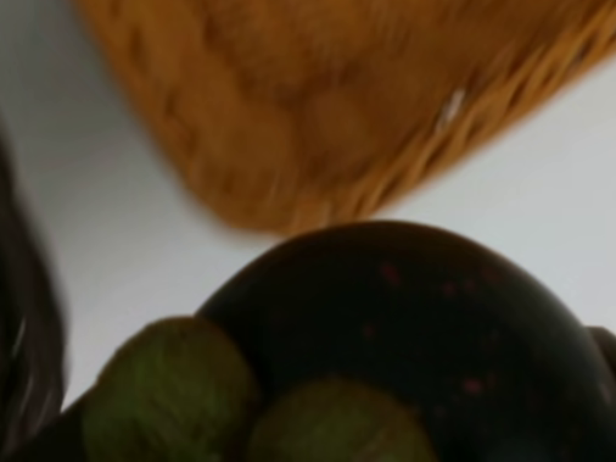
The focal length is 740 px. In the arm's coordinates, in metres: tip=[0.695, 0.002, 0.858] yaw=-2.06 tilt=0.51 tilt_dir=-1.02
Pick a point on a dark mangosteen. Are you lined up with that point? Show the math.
Dark mangosteen: pixel (429, 334)
Spot straight below the gripper: (374, 353)
Error right in the picture: about -0.007 m, after correcting for the viewing angle (in raw pixels, the point is right of the landing spot)
Error up in the picture: about 0.011 m
Picture right, in the arm's axes = (cos(yaw), sin(yaw)) = (cos(-2.06), sin(-2.06)) = (-0.470, -0.883)
Picture up, in the arm's axes = (-sin(yaw), cos(yaw)) = (0.883, -0.470)
Move = error right * picture right + error up * picture up = -0.007 * (-0.470, -0.883) + 0.011 * (0.883, -0.470) = (0.013, 0.001) m
Target = tip + move = (0.695, 0.002) + (0.013, 0.001) = (0.708, 0.003) m
Distance to move = sqrt(0.013^2 + 0.001^2) = 0.013 m
Lined up (within 0.02 m)? 0.013 < 0.02, so yes
